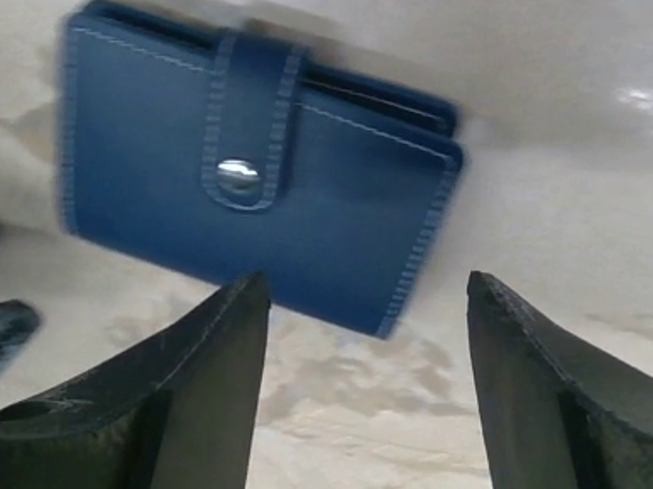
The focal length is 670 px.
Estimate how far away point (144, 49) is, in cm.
15.8
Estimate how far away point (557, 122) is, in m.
0.17
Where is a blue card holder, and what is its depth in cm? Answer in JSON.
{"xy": [225, 156], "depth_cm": 16.5}
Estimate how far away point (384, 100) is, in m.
0.17
